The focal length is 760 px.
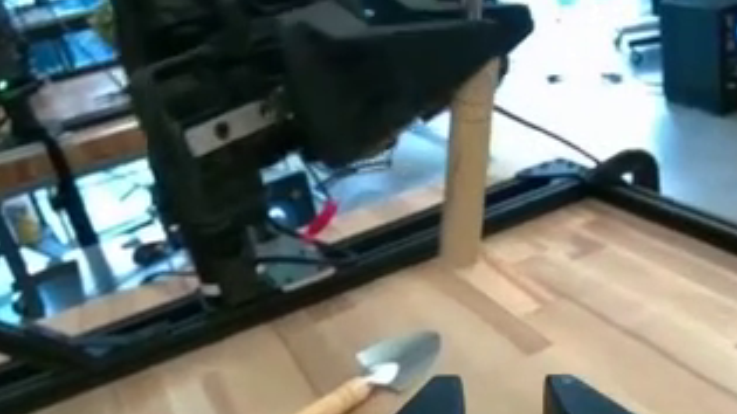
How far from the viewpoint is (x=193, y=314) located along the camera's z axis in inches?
27.20

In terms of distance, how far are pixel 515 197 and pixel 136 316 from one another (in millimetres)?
386

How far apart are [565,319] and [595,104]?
375.4 centimetres

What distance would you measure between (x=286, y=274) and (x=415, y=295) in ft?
0.402

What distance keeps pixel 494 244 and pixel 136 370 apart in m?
0.338

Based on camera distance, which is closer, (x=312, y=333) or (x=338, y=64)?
(x=338, y=64)

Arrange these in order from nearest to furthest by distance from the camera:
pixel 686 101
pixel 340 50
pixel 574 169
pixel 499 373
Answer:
pixel 340 50 → pixel 499 373 → pixel 574 169 → pixel 686 101

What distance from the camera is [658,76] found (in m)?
4.320

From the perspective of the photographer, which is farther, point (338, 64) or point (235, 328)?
point (235, 328)

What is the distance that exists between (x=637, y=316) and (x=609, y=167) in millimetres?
251

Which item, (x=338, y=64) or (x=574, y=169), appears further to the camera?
(x=574, y=169)

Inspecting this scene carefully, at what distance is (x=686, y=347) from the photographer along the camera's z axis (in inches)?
19.61

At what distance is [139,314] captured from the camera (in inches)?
27.48

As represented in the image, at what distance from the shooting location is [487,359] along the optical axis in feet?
1.783

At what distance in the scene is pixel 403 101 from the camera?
0.279 metres

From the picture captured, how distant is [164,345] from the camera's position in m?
0.652

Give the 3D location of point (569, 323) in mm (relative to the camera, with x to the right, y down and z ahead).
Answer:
(153, 89, 562)

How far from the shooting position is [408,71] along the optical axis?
27.4cm

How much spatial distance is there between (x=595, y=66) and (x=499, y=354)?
14.548 ft

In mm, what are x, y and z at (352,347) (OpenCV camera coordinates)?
(-12, 112, 603)

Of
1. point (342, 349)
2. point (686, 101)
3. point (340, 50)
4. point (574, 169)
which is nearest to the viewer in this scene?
point (340, 50)

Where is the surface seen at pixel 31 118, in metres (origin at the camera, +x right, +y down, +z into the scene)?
(-0.676, -0.175, 1.636)

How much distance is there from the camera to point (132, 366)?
0.645 meters
